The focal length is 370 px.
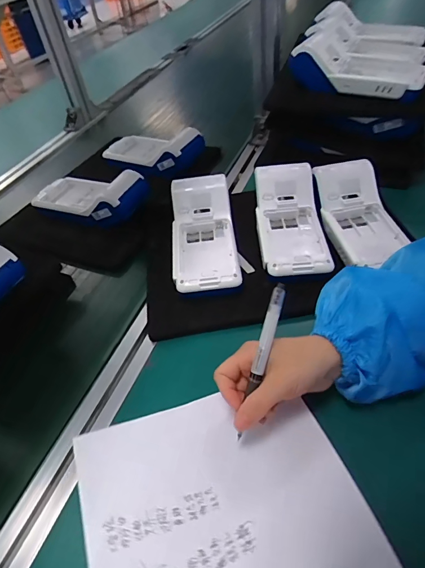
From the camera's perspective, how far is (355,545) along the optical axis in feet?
0.858

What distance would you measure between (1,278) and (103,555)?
0.934 feet

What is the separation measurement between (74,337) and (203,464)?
0.756 ft

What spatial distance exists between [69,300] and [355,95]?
0.498 metres

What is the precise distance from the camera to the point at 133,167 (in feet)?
2.198

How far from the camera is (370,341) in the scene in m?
0.297

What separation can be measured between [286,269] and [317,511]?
24.0 centimetres

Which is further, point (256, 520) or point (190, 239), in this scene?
point (190, 239)

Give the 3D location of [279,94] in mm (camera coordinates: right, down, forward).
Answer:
(101, -284, 549)

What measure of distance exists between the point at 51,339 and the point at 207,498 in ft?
0.886

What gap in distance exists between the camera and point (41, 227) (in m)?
0.579

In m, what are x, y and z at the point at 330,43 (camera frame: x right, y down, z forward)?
(0.182, -0.372, 0.568)

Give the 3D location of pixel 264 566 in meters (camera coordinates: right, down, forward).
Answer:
(0.037, 0.203, 0.263)

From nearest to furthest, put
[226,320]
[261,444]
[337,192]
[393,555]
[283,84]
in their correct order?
[393,555] → [261,444] → [226,320] → [337,192] → [283,84]

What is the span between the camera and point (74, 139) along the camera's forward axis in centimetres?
86.0

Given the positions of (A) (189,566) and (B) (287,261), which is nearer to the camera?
(A) (189,566)

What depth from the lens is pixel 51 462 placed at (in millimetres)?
351

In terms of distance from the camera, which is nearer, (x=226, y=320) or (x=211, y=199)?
(x=226, y=320)

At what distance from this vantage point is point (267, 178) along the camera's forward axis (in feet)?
1.652

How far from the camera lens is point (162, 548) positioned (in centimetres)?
27.9

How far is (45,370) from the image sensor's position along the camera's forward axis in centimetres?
42.4

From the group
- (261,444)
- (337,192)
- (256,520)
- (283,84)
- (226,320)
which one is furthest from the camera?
(283,84)

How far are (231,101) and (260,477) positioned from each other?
104.6 cm
